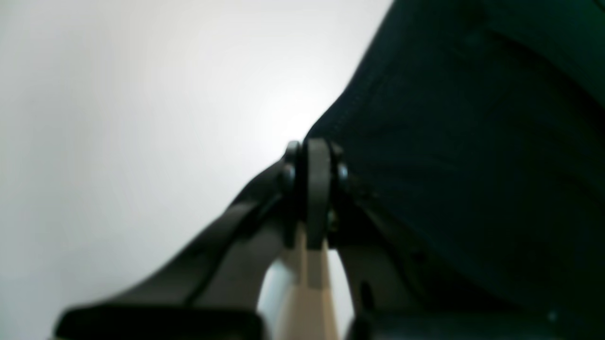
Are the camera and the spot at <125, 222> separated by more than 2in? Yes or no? Yes
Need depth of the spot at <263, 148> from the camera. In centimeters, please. 12.0cm
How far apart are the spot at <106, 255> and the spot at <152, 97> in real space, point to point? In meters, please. 0.070m
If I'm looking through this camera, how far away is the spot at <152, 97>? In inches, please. 4.6in
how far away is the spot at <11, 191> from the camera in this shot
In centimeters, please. 9.9cm
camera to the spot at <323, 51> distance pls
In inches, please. 5.4in
